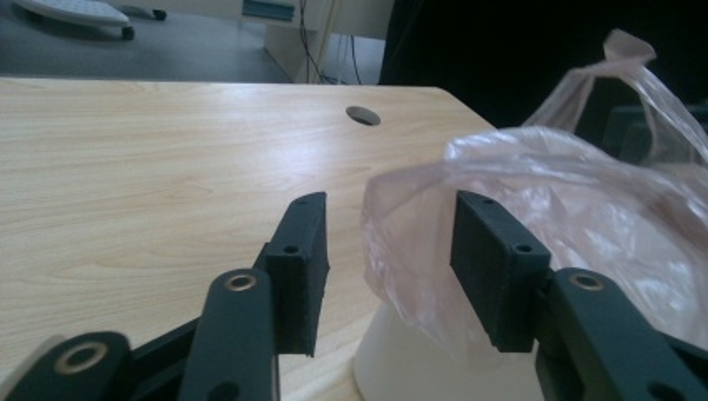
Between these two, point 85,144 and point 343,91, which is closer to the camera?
point 85,144

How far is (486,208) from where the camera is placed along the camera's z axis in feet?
0.290

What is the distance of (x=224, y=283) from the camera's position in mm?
69

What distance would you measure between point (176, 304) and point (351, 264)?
12.7cm

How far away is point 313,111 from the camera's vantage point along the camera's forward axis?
0.458 m

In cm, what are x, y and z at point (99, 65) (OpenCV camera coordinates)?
(-100.8, -53.1, 141.7)

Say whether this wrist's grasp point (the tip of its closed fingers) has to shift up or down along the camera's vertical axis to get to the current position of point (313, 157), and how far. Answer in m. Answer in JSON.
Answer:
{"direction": "up", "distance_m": 0.052}

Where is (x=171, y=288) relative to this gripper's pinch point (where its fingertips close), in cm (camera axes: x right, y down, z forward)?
(-12.6, 4.8, 11.4)

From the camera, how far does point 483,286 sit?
81 mm

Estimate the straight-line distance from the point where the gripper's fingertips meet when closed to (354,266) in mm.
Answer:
181

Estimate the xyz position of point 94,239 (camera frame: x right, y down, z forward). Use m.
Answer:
(-0.171, 0.026, 0.236)

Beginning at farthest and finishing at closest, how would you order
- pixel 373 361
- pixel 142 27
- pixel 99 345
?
1. pixel 142 27
2. pixel 373 361
3. pixel 99 345

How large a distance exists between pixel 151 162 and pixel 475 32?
1241 mm

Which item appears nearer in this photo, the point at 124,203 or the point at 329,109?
the point at 124,203

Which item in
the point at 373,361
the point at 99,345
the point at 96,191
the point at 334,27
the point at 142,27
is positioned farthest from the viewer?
the point at 142,27

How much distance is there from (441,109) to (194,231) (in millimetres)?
454

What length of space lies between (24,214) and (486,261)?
28.9 centimetres

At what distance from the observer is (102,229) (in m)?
0.244

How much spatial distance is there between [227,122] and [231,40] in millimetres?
1875

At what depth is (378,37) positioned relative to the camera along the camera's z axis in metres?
1.696

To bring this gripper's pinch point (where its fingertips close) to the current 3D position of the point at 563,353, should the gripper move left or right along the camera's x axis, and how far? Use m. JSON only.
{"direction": "right", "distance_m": 0.027}

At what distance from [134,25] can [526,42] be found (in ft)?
5.799

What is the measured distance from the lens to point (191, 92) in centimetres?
40.4

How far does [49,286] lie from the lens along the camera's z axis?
0.676 ft

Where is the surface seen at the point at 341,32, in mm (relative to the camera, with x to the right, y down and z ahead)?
(-61, -746, 1604)

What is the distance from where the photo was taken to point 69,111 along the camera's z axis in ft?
1.050

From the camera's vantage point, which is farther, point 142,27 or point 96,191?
point 142,27
